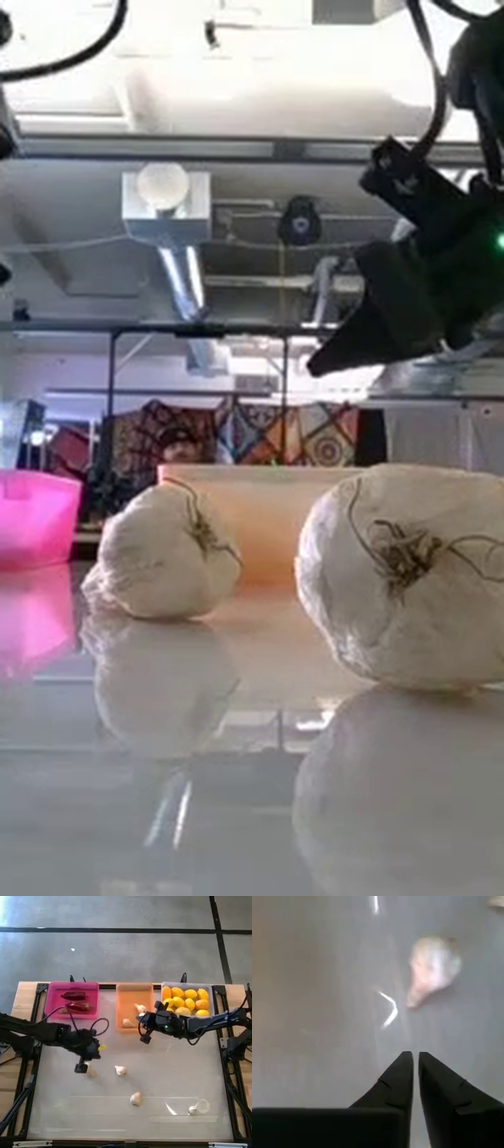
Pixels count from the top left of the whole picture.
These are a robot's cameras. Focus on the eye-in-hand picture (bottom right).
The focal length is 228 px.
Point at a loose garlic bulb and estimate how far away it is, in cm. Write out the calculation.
Position in the image: (430, 964)
Edge pixels: (411, 971), (456, 975)
Apparent size = √((456 - 411)² + (975 - 971)²) = 45 px
True size ≈ 3.7 cm
Depth = focal length × true size / apparent size = 228 × 3.7 / 45 = 18.7 cm
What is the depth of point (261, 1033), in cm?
19.8
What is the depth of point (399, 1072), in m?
0.080
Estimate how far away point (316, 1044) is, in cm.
19.6
